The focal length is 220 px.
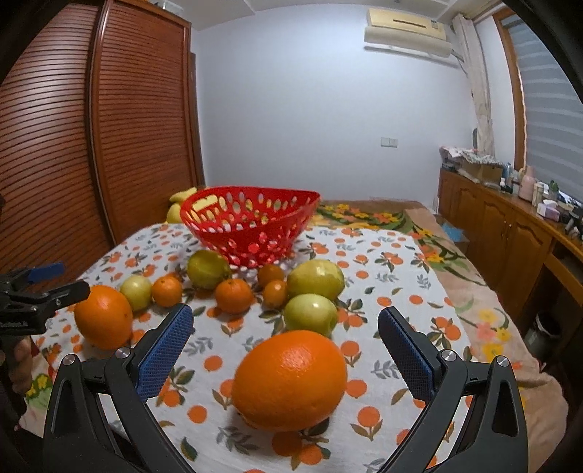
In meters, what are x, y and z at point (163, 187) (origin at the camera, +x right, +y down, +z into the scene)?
(-0.665, -0.295, 1.071)

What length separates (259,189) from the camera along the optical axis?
487 millimetres

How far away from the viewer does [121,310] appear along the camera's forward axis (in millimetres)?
200

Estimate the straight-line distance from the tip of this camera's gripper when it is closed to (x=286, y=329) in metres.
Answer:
0.135

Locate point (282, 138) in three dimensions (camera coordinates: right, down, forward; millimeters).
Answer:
(-33, -1024, 2063)

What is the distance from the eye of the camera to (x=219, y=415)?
0.489 feet

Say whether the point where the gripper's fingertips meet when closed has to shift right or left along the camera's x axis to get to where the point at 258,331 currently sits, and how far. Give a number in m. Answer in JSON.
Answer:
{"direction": "left", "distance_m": 0.032}

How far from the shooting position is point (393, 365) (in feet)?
0.610

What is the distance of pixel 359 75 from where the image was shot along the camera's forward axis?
162.1 cm

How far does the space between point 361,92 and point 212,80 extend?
5.080 feet

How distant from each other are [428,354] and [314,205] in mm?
269

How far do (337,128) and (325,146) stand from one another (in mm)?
216

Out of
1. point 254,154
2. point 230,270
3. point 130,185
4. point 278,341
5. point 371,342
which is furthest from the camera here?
point 254,154

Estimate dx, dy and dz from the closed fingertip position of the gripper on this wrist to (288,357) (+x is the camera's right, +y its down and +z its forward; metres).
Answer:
(0.000, 0.038, 0.001)

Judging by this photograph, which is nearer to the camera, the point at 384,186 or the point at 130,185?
the point at 130,185

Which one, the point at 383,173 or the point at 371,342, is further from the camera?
the point at 383,173

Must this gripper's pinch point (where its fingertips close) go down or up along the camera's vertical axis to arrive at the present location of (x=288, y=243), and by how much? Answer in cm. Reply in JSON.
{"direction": "up", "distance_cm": 3.3}

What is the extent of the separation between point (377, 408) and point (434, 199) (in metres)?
2.445

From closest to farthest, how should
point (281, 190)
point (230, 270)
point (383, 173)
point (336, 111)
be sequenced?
1. point (230, 270)
2. point (281, 190)
3. point (336, 111)
4. point (383, 173)

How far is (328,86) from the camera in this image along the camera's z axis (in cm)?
173.6

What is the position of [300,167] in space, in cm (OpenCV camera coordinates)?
(14.5, -74.0, 216.8)

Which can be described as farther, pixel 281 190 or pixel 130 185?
pixel 130 185

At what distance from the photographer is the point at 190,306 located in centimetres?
28.4

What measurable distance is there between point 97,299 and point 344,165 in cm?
220.3

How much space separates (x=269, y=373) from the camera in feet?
0.401

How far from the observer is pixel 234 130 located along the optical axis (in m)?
2.104

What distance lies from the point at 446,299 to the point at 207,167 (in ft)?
8.358
